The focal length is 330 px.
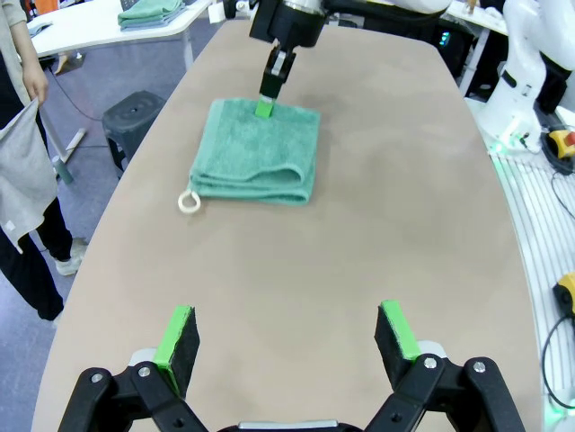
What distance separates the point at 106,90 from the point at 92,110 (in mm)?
245

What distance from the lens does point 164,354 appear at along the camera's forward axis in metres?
0.10

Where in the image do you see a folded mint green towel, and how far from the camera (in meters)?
(256,153), 0.429 meters

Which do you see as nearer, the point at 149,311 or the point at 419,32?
the point at 149,311

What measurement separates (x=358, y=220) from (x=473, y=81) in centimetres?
236.6

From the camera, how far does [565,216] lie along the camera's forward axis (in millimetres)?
612

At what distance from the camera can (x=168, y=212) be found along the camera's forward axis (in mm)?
402

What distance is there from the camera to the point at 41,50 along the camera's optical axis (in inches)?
30.07

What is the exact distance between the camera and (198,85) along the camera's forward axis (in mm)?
575

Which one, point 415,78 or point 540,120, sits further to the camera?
point 540,120

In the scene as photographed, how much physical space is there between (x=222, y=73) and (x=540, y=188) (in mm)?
815

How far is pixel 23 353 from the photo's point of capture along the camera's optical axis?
995mm

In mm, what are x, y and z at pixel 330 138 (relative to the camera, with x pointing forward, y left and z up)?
(494, -68, 130)

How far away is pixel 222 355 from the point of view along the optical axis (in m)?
0.30

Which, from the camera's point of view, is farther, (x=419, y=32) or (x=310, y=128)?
(x=419, y=32)

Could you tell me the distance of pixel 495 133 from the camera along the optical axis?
2.352 feet

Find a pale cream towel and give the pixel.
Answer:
[22, 180]

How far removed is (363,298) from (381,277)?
35 millimetres

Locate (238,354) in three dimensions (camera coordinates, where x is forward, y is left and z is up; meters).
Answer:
(0.307, 0.048, -0.133)
